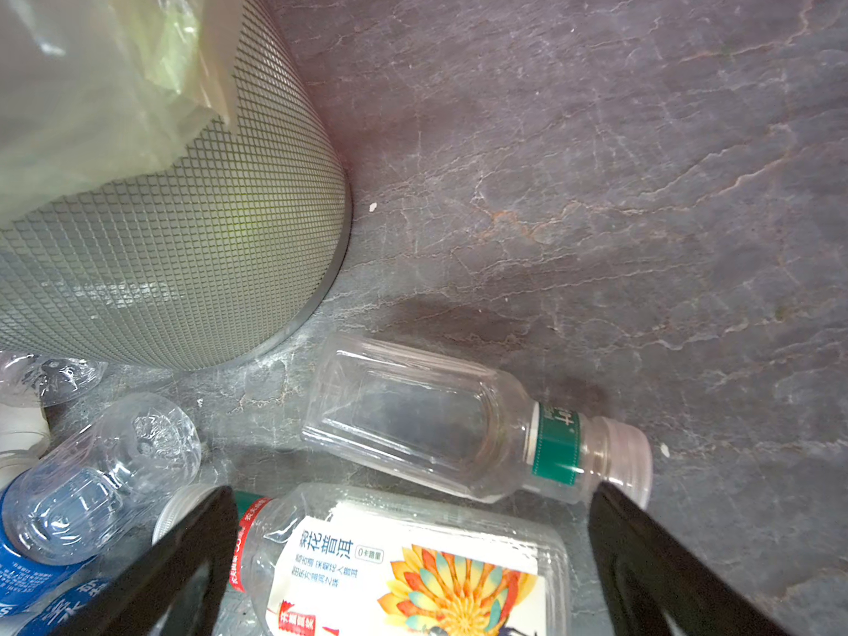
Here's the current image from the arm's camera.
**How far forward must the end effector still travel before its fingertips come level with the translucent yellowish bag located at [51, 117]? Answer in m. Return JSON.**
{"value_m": 0.018}

